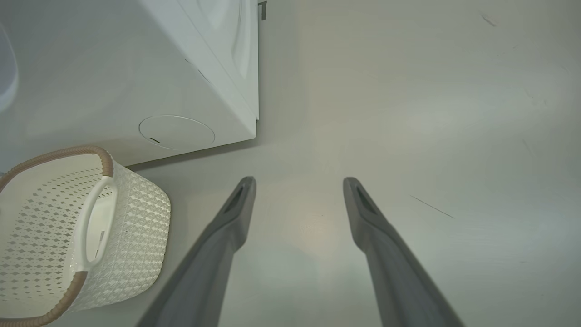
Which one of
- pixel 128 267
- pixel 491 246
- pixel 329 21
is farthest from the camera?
pixel 329 21

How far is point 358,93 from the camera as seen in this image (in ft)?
1.377

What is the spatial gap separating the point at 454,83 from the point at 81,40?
51.7 centimetres

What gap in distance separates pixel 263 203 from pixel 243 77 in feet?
0.737

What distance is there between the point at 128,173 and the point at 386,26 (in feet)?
1.906

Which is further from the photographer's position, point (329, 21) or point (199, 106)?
point (329, 21)

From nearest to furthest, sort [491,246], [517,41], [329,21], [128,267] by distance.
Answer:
[491,246] < [128,267] < [517,41] < [329,21]

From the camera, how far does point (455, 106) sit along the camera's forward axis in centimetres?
35.5

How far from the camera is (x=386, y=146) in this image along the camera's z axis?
362 mm

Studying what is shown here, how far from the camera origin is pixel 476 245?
0.275 m

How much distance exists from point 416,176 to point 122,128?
18.01 inches

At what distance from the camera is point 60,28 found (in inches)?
7.53

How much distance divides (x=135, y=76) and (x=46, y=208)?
0.390 meters

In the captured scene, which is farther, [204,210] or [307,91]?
[307,91]

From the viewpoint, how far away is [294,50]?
20.55 inches

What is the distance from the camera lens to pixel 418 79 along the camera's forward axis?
0.395 meters

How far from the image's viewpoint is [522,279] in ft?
0.811

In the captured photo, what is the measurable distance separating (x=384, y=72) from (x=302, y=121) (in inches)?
7.26

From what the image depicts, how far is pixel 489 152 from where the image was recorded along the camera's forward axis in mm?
313

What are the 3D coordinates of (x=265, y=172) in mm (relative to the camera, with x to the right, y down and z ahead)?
(-42, -20, 407)

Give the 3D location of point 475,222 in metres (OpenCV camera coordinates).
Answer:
(0.247, 0.050, 0.285)

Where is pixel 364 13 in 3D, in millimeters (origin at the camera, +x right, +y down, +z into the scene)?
(178, -401, 505)

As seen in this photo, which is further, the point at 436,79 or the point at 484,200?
the point at 436,79
